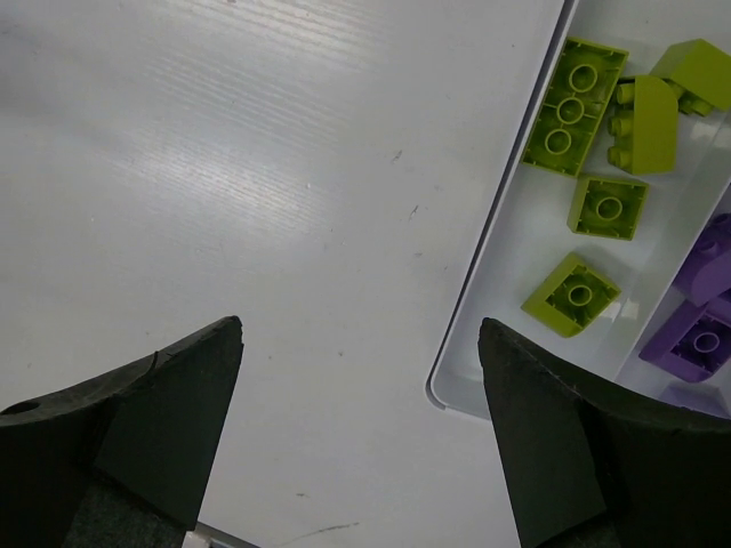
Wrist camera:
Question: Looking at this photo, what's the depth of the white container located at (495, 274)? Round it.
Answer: 0.29 meters

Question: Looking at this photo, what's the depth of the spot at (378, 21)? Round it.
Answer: 0.25 meters

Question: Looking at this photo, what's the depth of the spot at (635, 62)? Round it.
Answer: 0.23 meters

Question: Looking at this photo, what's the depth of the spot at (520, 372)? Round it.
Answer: 0.11 meters

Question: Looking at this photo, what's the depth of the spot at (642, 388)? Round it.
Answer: 0.30 meters

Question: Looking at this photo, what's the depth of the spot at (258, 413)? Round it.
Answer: 0.37 meters

